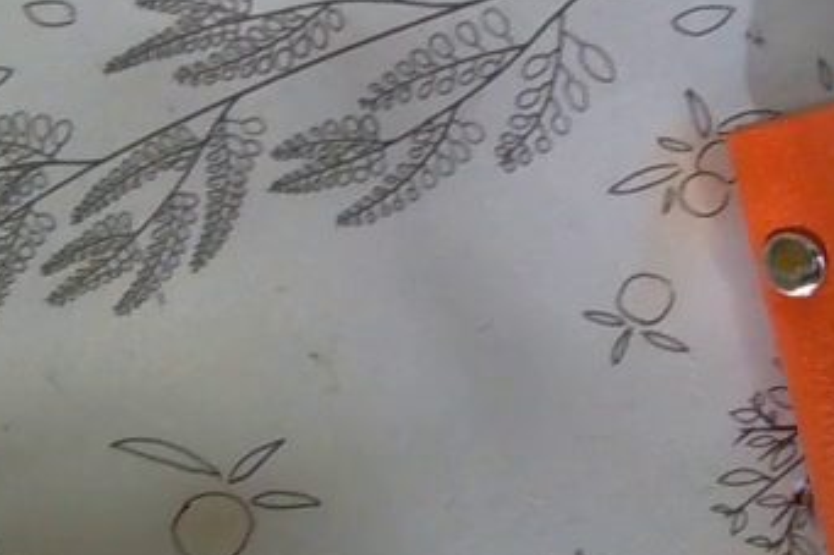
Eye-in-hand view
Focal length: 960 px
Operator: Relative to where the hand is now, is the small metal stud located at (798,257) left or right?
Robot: For the small metal stud located at (798,257), it's right.
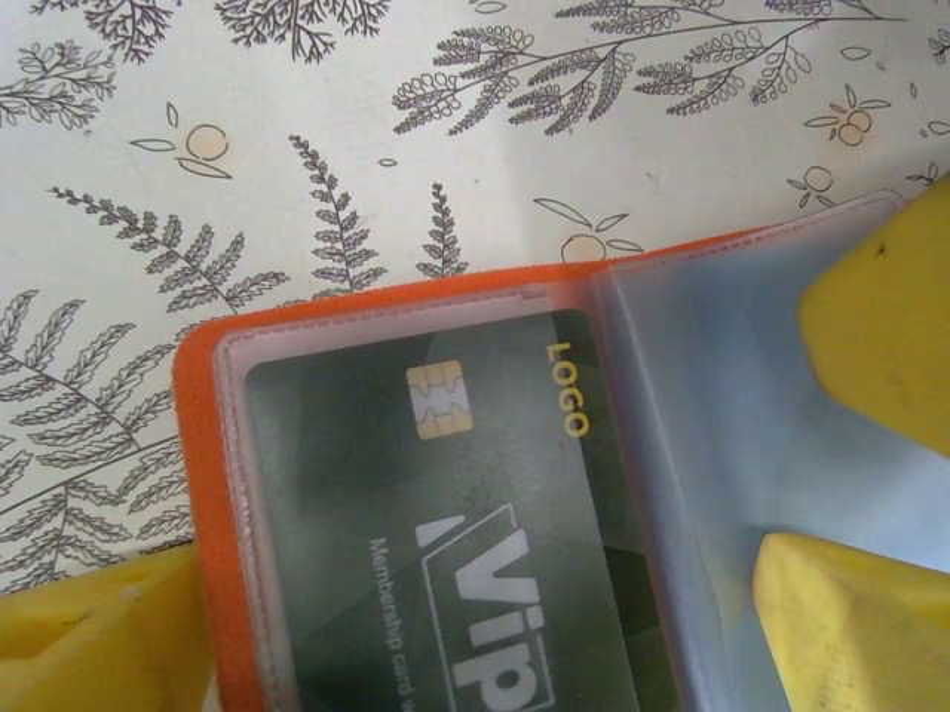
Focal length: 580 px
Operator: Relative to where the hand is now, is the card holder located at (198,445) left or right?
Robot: For the card holder located at (198,445), it's left.
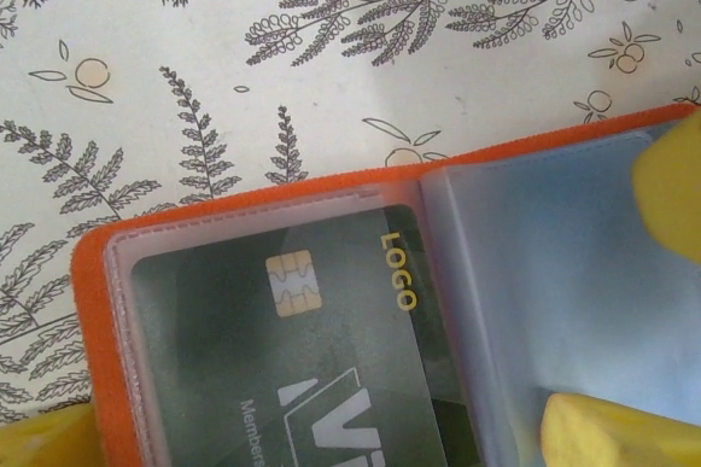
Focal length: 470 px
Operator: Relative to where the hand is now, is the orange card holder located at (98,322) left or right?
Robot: For the orange card holder located at (98,322), it's left.
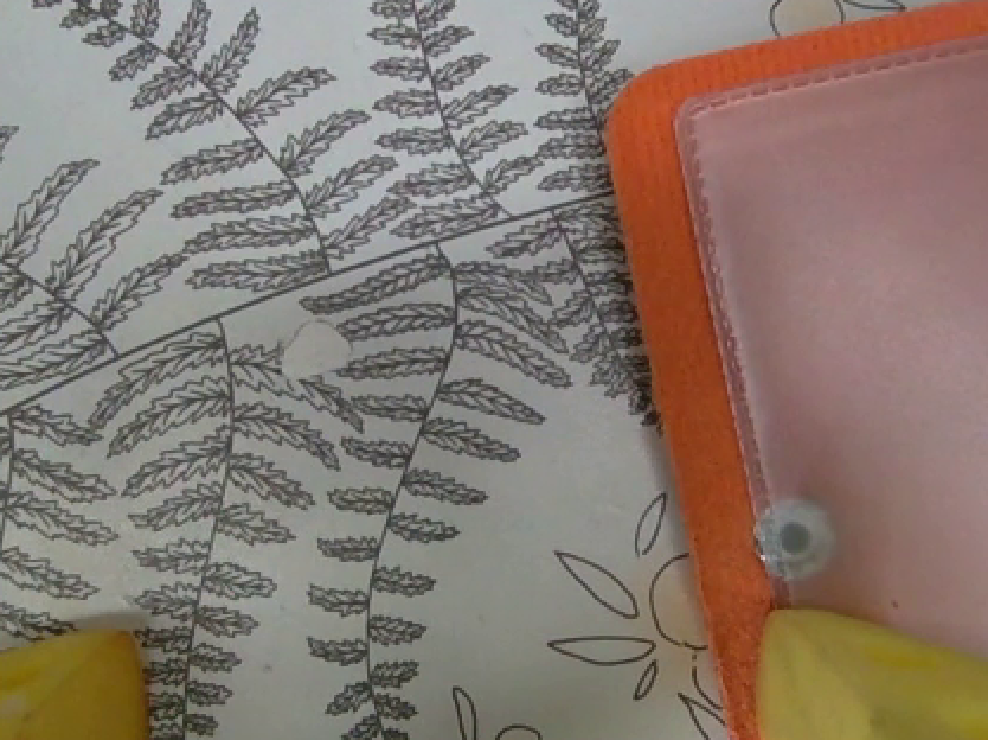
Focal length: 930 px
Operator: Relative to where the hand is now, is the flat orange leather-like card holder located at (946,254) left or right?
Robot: For the flat orange leather-like card holder located at (946,254), it's right.
